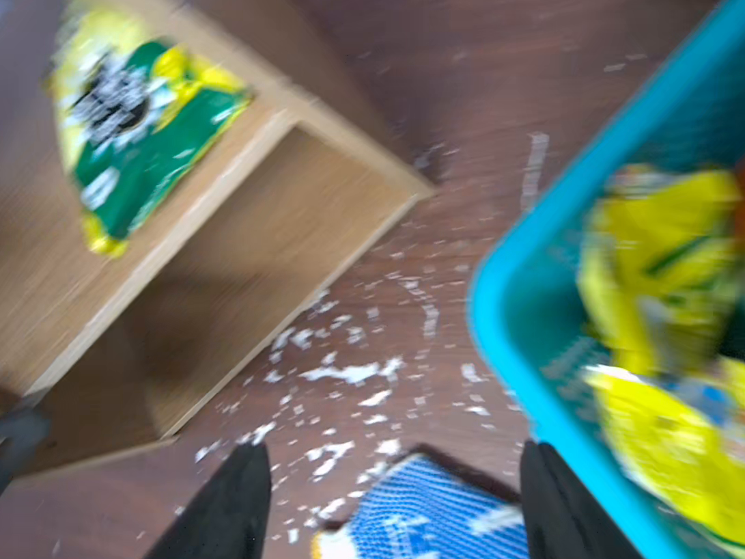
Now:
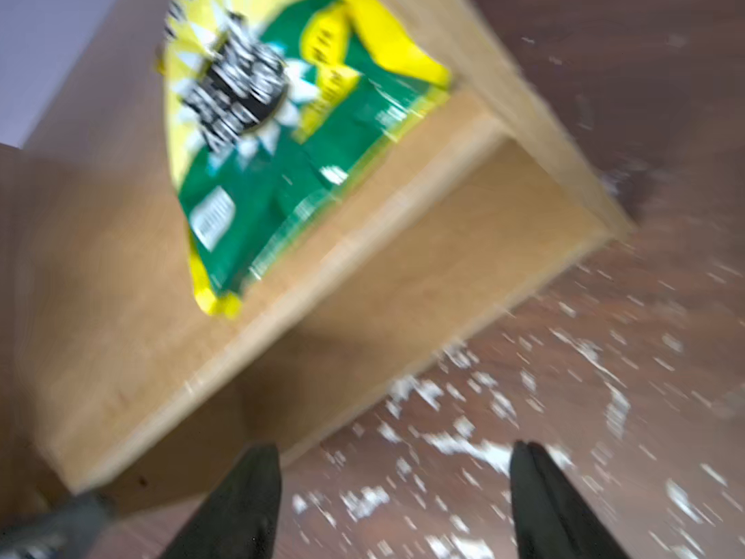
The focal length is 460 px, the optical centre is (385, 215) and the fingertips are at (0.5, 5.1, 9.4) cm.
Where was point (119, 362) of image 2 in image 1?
[27, 324]
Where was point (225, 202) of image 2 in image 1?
[109, 178]
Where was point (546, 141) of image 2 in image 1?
[327, 126]
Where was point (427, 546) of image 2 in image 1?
[304, 455]
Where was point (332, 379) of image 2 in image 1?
[222, 342]
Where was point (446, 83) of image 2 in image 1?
[248, 91]
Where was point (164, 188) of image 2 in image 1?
[58, 178]
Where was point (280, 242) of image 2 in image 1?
[154, 203]
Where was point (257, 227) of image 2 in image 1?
[131, 193]
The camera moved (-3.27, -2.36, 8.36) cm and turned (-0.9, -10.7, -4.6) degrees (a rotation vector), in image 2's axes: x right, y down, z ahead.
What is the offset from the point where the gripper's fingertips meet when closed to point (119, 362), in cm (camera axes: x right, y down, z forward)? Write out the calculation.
Same point in image 1: (27, 324)
Lens distortion: small
With the camera's turn undone = (27, 324) rotated by (0.9, 10.7, 4.6) degrees = (143, 282)
Shift in y = 282 − 362 = -80 px
Pixels from centre = 282 − 215 = 67 px
Depth = (focal length × move down − pixels from centre × move ahead) / shift = (460 × (-2.36) − 67 × 8.36) / (-80) = (-1085.6 − 560.12) / (-80) = -1645.72 / (-80) = 20.6 cm
Right of the camera ≈ -12.0 cm
Down from the camera ≈ 6.2 cm
Offset = (right, down, depth) − fingertips = (-12.0, 6.2, 20.6) − (0.5, 5.1, 9.4) = (-12.5, 1.1, 11.2) cm
Between the fingers? no
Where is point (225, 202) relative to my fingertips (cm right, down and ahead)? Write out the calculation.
Same point in image 1: (109, 178)
Lens distortion: small
With the camera's turn undone = (109, 178) rotated by (0.9, 10.7, 4.6) degrees = (218, 157)
Shift in y = 157 − 202 = -45 px
Pixels from centre = 157 − 215 = -58 px
Depth = (focal length × move down − pixels from centre × move ahead) / shift = (460 × (-2.36) − (-58) × 8.36) / (-45) = (-1085.6 − (-484.88)) / (-45) = -600.72 / (-45) = 13.3 cm
Right of the camera = (x − centre x) × depth / focal length = (225 − 385) × 13.3 / 460 = -4.6 cm
Down from the camera = (y − centre y) × depth / focal length = (202 − 215) × 13.3 / 460 = -0.4 cm
Offset = (right, down, depth) − fingertips = (-4.6, -0.4, 13.3) − (0.5, 5.1, 9.4) = (-5.1, -5.5, 3.9) cm
Between the fingers? no
